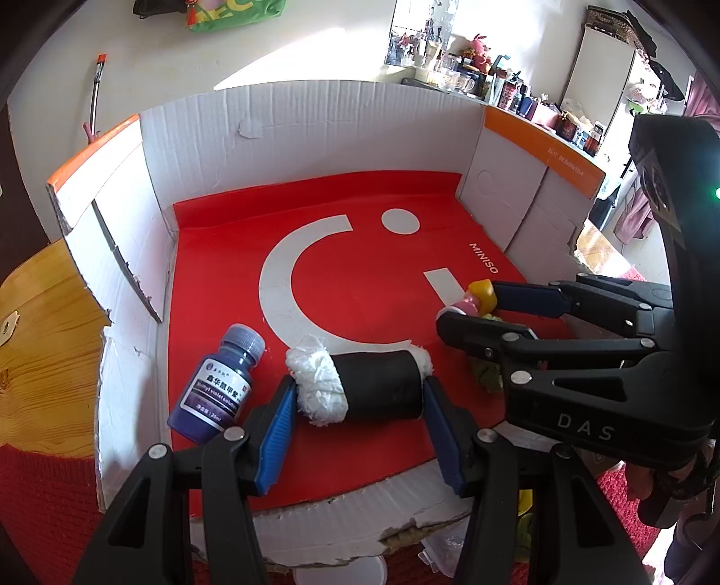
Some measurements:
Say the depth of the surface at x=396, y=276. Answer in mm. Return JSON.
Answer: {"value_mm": 183}
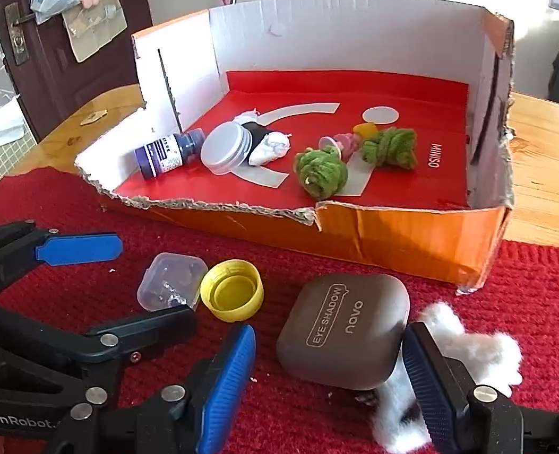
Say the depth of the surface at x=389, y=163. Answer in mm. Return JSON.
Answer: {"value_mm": 212}
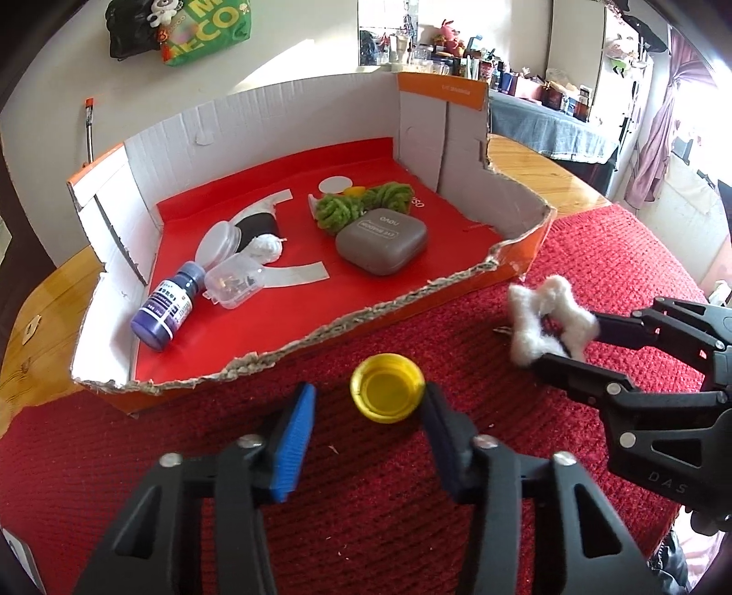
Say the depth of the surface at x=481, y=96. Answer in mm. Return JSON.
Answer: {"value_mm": 135}
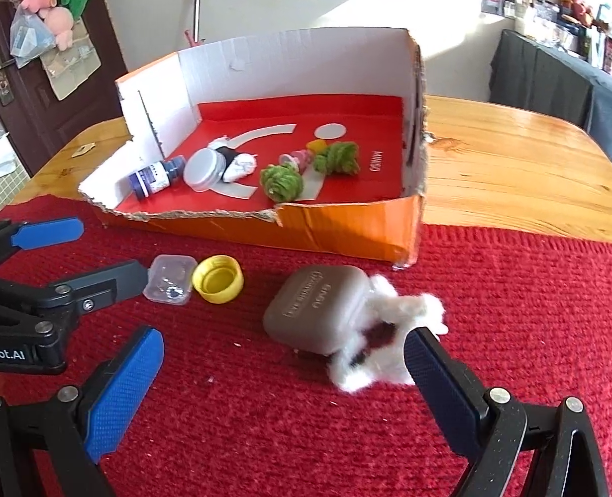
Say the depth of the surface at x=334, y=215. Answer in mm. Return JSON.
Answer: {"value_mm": 154}
